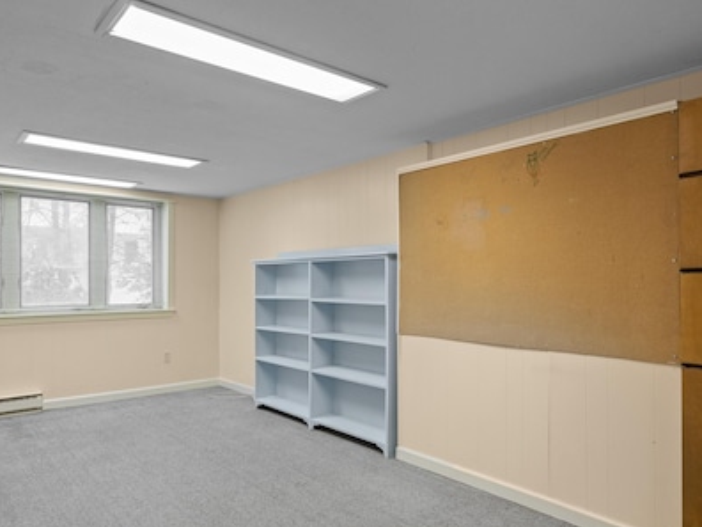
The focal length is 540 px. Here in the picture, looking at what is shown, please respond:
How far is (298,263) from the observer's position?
18.7 feet

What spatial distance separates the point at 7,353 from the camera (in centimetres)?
542

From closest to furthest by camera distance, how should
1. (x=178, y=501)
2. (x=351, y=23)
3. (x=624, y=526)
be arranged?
(x=351, y=23) → (x=624, y=526) → (x=178, y=501)

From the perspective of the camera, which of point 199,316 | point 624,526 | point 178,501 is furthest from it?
point 199,316

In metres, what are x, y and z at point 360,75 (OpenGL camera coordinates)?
(0.05, 1.00, -2.90)

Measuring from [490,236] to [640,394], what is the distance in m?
1.26

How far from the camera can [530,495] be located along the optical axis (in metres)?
3.18

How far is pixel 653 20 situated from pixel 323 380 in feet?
12.7

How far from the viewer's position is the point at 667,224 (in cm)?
264

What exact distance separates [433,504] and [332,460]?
41.2 inches

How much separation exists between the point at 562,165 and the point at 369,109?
1.23 m

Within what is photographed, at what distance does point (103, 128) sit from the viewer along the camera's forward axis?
386cm

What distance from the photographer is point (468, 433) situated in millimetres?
3563

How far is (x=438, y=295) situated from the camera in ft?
12.5

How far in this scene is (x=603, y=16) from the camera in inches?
90.6

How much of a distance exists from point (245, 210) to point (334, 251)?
208cm

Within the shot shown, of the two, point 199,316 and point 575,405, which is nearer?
point 575,405

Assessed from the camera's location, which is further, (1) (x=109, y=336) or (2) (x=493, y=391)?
(1) (x=109, y=336)

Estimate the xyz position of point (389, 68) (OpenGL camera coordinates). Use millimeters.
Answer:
(196, 1006, -2820)

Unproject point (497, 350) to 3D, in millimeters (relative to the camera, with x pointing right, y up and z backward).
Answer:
(925, -553, -3398)

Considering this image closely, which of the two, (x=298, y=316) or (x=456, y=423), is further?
(x=298, y=316)

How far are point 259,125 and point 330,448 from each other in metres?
2.59

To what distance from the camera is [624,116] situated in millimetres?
2809
